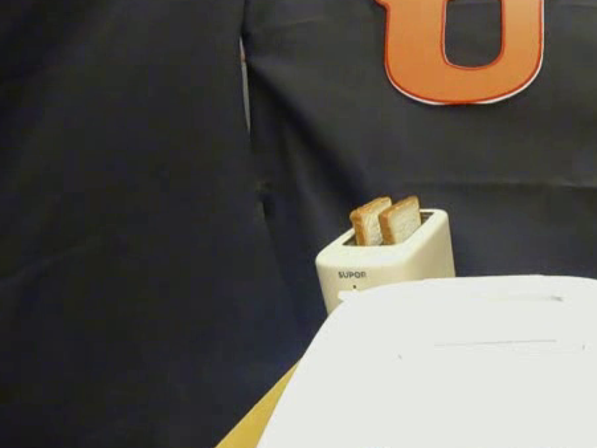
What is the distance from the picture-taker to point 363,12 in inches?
28.33

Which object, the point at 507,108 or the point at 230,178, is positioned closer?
the point at 507,108

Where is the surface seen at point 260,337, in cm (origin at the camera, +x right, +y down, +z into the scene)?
(-9.2, 25.5, 86.3)

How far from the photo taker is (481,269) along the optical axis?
2.292 ft

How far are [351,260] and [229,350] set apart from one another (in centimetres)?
47.8

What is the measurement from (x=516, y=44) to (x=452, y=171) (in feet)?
0.928

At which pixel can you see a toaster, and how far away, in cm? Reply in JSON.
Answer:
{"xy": [383, 255], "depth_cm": 45.4}

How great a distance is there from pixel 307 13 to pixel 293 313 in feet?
2.283

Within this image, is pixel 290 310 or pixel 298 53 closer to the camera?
pixel 298 53

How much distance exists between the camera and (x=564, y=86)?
0.566 meters

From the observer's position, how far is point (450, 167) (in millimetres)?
692

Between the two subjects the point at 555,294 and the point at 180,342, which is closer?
the point at 555,294

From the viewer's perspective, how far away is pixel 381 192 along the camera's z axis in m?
0.763

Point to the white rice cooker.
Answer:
(508, 367)

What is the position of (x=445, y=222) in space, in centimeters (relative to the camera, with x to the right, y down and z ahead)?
(20.9, -0.4, 57.7)

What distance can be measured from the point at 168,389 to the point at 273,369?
251mm

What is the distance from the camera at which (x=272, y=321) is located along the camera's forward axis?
2.880ft

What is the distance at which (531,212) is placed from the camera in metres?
0.631

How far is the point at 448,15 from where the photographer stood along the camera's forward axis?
0.649 meters
